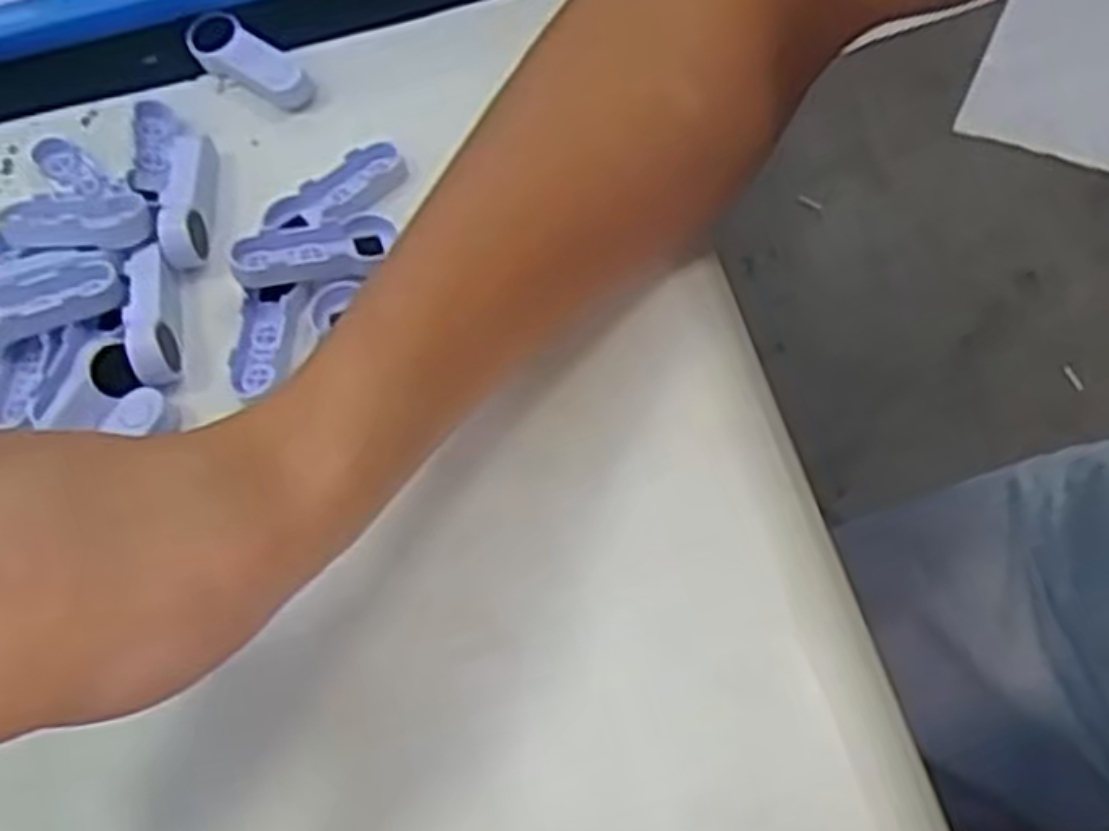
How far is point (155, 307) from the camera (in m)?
0.347
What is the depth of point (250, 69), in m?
0.393
